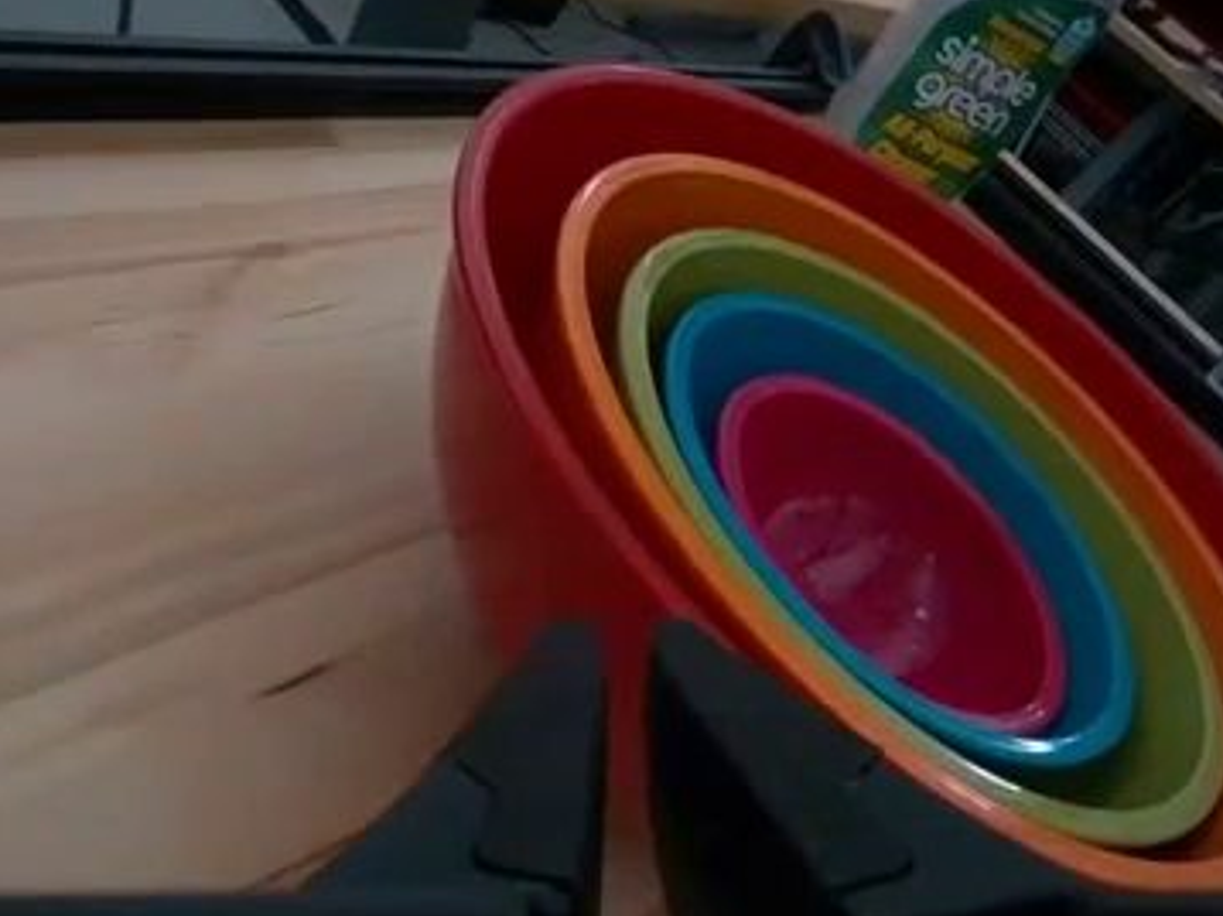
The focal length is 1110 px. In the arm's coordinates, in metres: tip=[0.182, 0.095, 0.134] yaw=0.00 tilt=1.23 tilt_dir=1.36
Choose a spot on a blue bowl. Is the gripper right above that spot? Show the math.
Blue bowl: pixel (746, 336)
Where the gripper would land: below the picture
Offset right in the picture ≈ 0.091 m
Offset up in the picture ≈ 0.193 m
Picture right, in the arm's axes = (cos(yaw), sin(yaw)) = (cos(0.00), sin(0.00)) = (1.000, 0.000)
Picture up, in the arm's axes = (-sin(yaw), cos(yaw)) = (0.000, 1.000)
Move = offset right × picture right + offset up × picture up = 0.091 × (1.000, 0.000) + 0.193 × (0.000, 1.000) = (0.091, 0.193) m
New position = tip + move = (0.182, 0.095) + (0.091, 0.193) = (0.273, 0.288) m
Length of the move = √(0.091² + 0.193²) = 0.213 m
Lined up (within 0.02 m)? 0.213 ≥ 0.02, so no
